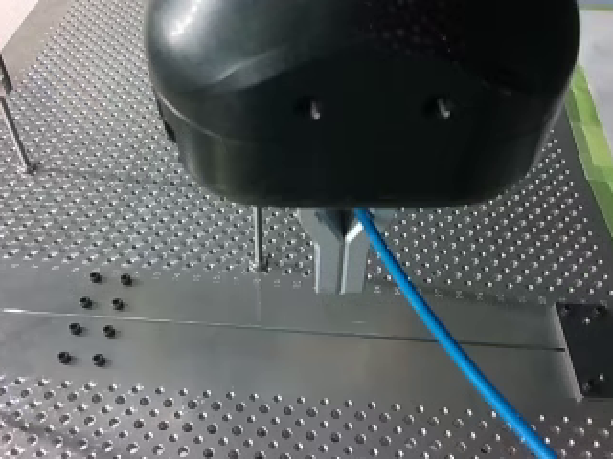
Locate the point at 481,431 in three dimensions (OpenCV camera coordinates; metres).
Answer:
(0.143, 0.165, 0.477)

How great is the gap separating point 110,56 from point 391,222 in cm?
49.6

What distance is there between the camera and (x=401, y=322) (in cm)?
54.9

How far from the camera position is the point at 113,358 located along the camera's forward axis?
1.668 ft

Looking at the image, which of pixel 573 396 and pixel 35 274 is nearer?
pixel 573 396

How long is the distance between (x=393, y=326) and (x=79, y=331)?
11.37 inches

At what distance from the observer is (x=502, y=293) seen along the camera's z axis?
577 mm

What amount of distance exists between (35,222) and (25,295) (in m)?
0.10

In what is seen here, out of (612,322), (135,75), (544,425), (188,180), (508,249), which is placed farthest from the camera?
(135,75)

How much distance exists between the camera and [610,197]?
26.85 inches

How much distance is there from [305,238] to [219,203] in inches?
4.27

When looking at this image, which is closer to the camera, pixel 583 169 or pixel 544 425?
pixel 544 425

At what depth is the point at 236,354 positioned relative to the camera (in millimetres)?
516

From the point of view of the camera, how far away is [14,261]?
0.58 meters

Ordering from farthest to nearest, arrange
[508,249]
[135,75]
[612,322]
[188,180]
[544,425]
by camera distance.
[135,75] > [188,180] > [508,249] > [612,322] > [544,425]

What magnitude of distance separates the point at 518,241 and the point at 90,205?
465 millimetres

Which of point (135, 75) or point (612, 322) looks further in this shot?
point (135, 75)

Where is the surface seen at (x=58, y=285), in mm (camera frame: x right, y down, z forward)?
(-241, 55, 561)

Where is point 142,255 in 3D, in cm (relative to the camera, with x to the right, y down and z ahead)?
(-16.8, 2.7, 59.3)

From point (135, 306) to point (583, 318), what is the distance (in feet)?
1.39

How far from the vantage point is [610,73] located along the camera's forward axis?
872 mm

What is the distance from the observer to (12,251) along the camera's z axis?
588mm

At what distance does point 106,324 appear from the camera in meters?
0.53
